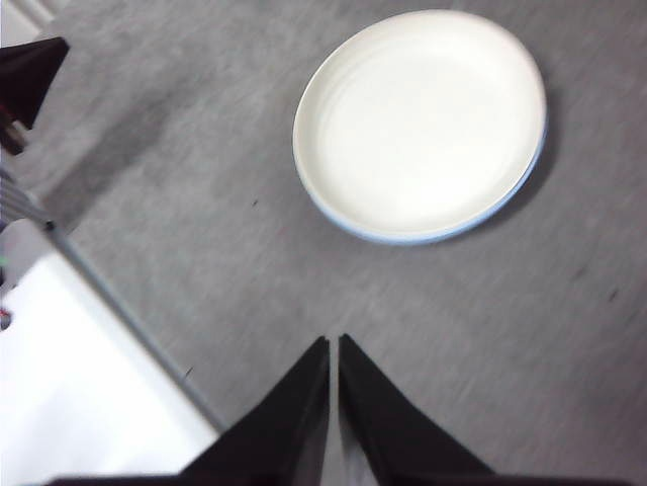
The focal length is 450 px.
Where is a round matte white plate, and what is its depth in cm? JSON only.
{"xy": [421, 118], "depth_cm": 39.8}
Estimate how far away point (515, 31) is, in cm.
41.1
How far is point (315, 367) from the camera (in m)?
0.101
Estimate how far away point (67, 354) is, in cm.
42.4
